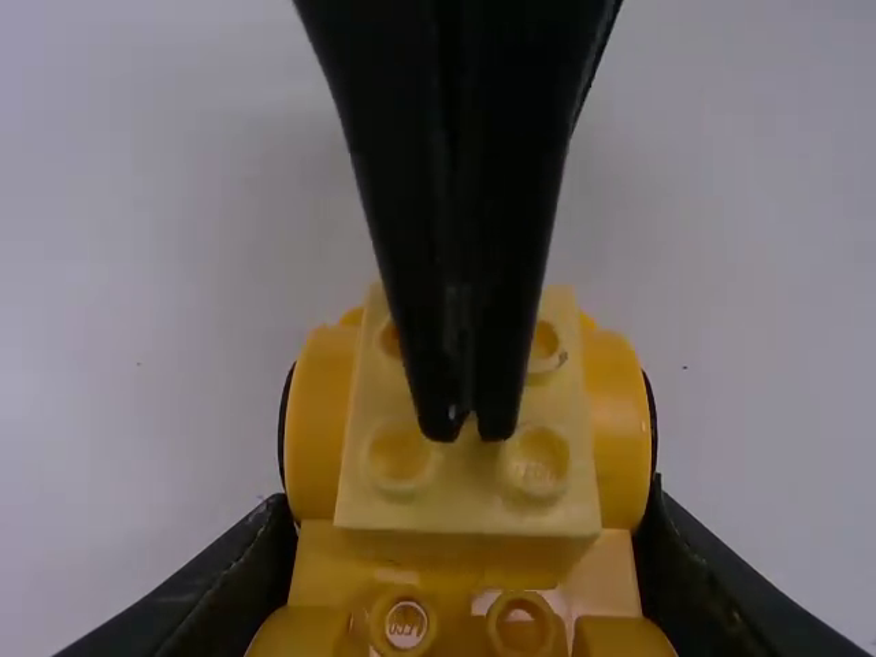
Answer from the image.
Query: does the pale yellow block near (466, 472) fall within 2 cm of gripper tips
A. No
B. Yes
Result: A
